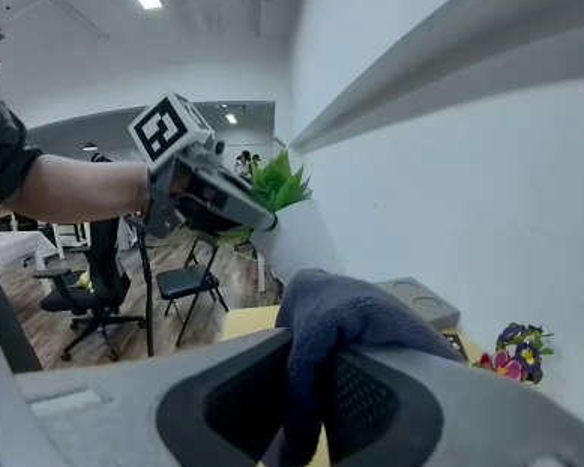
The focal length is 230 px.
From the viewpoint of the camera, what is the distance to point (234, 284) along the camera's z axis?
244.9cm

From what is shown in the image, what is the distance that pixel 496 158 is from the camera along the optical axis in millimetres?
369

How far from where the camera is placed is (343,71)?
80.7 cm

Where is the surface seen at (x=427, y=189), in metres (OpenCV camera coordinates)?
(0.418, -0.133, 0.625)

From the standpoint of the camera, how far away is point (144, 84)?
2.546m

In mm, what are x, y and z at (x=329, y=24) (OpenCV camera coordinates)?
(179, -1094, 912)

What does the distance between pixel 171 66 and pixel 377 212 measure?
3.383 meters

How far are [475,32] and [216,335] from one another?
2.030 m

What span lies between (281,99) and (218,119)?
245.7cm

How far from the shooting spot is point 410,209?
28.49 inches

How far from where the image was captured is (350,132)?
1.211m

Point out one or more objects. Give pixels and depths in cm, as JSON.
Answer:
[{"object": "cloth", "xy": [338, 305], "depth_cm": 8.0}, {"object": "plant", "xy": [281, 182], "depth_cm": 29.7}]

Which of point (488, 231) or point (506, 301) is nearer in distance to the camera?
point (506, 301)

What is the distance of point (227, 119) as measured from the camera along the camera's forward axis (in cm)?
461.6

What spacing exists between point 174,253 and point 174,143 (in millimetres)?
3406

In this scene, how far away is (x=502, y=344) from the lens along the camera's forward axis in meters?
0.296

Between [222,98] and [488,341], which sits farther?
[222,98]

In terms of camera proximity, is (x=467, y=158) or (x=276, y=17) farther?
(x=276, y=17)
